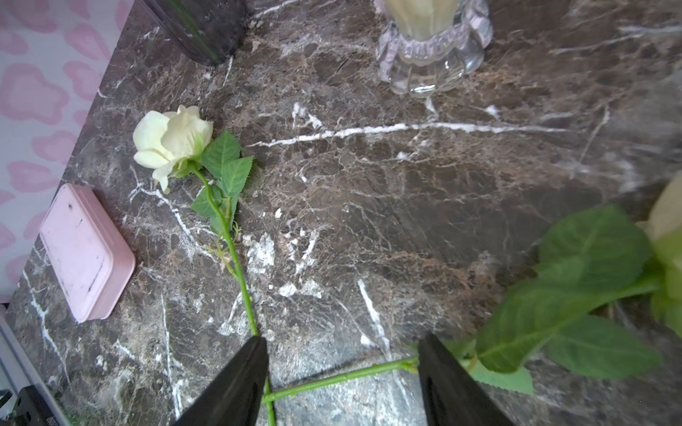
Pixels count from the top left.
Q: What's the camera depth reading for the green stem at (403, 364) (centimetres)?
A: That's 17.1 cm.
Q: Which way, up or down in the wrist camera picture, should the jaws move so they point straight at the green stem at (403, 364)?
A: Should be down.
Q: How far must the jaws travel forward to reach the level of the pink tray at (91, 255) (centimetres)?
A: Estimated 17.3 cm.
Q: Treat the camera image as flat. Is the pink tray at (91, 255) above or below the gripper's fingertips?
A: The pink tray at (91, 255) appears above the gripper's fingertips in the camera image.
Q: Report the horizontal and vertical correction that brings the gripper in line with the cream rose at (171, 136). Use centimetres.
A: Needs 17.3 cm left and 4.4 cm up to point at the cream rose at (171, 136).
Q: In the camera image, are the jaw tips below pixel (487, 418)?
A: No.
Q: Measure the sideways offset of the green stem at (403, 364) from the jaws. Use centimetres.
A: 4.6 cm right, roughly.
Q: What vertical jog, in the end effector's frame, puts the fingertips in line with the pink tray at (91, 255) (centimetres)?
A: The up/down offset of the pink tray at (91, 255) from the tool axis, in the end effector's frame, is 8.4 cm down.
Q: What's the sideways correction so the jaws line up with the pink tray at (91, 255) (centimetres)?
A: I'd say 30.3 cm left.
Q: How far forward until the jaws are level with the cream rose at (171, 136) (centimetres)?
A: About 18.8 cm, forward only.
